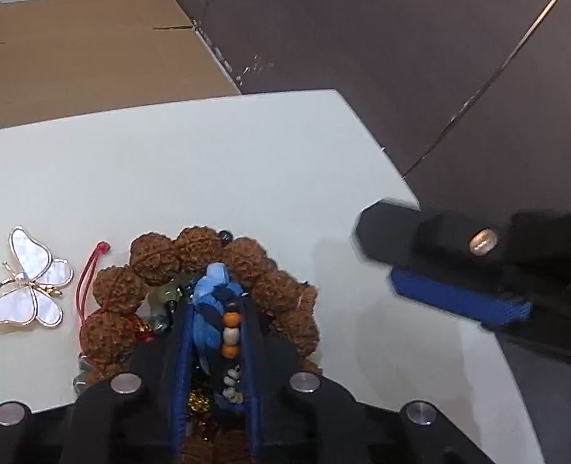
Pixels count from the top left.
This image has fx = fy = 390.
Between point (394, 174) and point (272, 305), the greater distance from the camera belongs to point (394, 174).
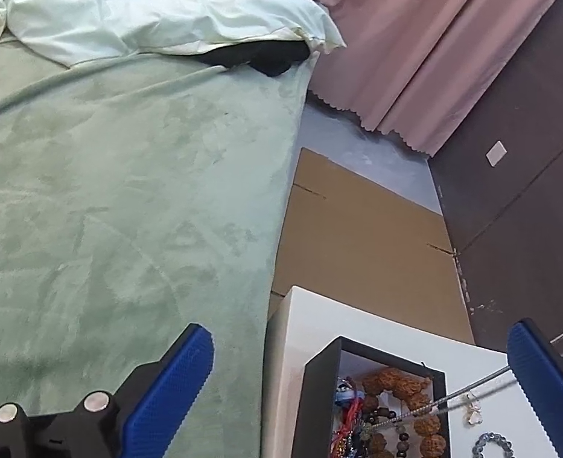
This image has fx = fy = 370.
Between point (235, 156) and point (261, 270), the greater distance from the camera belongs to point (235, 156).
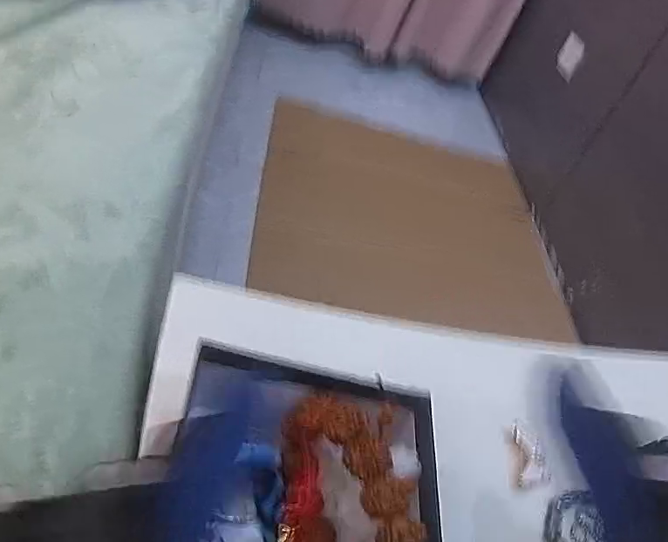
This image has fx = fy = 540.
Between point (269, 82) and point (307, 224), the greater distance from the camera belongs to point (269, 82).
